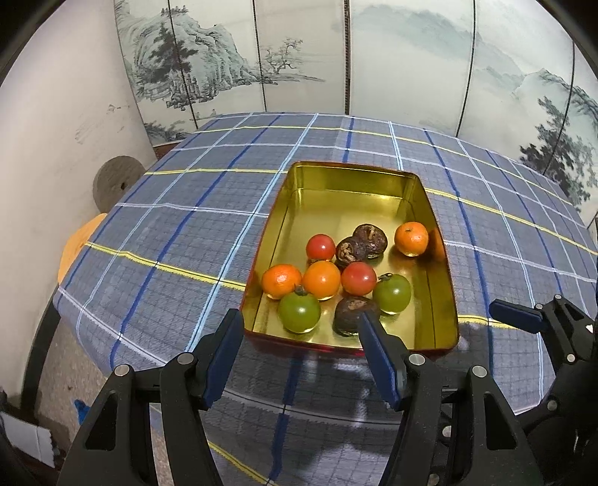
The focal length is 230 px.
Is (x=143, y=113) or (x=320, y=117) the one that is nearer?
(x=320, y=117)

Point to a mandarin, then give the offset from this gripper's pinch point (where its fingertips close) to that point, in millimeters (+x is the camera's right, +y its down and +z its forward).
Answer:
(281, 280), offset (-15, -10, 68)

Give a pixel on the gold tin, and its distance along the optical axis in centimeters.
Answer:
(441,258), 19.4 centimeters

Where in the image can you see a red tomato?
[358, 277]

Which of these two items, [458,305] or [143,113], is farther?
[143,113]

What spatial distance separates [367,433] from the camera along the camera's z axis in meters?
0.139

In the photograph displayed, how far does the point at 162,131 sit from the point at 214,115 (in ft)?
1.619

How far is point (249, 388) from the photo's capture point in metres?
0.171

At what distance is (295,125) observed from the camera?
0.516 meters

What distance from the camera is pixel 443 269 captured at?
18.8 cm

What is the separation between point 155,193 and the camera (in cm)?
37.3

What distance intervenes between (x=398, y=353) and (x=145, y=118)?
74.93 inches

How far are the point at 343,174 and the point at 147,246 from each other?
0.302 meters

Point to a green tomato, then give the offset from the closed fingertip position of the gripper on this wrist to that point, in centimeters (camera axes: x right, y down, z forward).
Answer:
(299,312), offset (0.0, 1.4, 5.3)

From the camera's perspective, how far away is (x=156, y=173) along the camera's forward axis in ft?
1.397

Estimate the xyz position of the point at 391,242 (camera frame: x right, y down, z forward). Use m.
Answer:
(0.111, -0.012, 0.262)

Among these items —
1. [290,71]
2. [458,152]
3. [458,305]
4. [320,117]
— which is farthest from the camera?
[290,71]

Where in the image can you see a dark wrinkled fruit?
(353, 316)

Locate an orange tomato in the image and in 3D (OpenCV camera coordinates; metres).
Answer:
(321, 279), at (0.020, 0.024, 0.204)

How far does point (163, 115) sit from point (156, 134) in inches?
7.79

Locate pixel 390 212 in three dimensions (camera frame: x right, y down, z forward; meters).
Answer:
(0.125, -0.055, 0.293)

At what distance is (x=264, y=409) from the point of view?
15.8 cm

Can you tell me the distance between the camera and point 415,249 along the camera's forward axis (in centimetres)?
22.6
